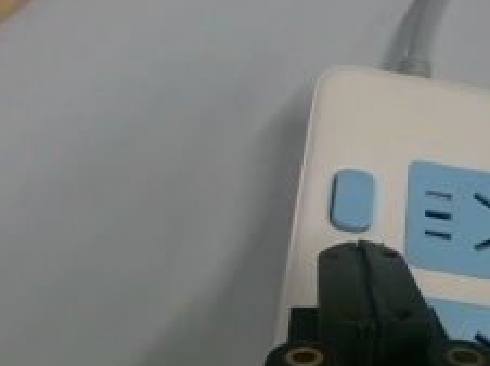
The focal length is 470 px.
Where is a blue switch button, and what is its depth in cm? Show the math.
Pixel: (354, 185)
Edge pixels: (331, 198), (375, 202)
Apparent size = sqrt((375 - 331)^2 + (202 - 198)^2) = 44 px
True size: about 1.2 cm
Distance from the camera = focal length * true size / apparent size = 470 * 1.2 / 44 = 12.8 cm
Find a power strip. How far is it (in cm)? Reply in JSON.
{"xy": [415, 183], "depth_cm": 13.7}
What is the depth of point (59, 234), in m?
0.150
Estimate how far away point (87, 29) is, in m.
0.179
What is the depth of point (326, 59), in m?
0.187
